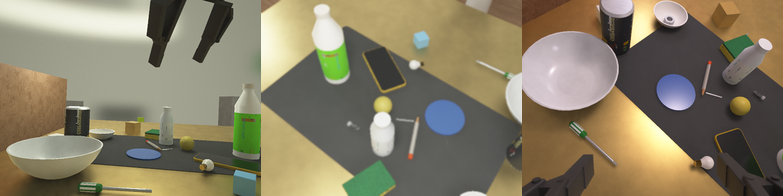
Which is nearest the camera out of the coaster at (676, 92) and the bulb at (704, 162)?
The bulb is closer to the camera.

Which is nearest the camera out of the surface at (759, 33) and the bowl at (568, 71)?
The bowl at (568, 71) is closer to the camera.

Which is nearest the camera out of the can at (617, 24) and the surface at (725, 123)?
The can at (617, 24) is closer to the camera.

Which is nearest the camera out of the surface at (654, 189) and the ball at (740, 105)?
The surface at (654, 189) is closer to the camera.

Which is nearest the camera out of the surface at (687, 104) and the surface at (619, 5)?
The surface at (619, 5) is closer to the camera.

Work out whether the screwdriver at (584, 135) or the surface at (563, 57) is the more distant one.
Farther: the surface at (563, 57)

